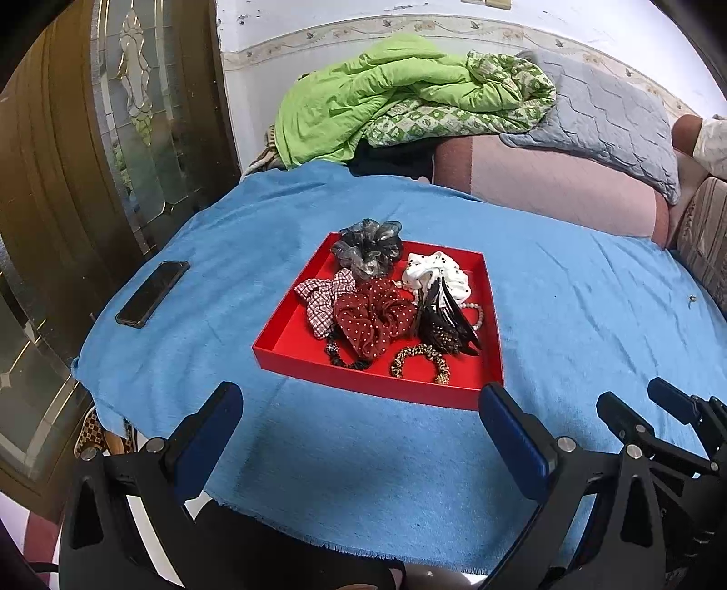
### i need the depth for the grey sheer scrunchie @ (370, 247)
37.0 centimeters.

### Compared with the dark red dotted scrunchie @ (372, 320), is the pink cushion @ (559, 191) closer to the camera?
Nope.

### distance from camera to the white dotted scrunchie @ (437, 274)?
31.5 centimeters.

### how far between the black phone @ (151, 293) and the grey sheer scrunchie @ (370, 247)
36.2 centimeters.

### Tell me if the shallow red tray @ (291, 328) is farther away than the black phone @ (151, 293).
Nope.

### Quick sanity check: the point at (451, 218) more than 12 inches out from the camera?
Yep.

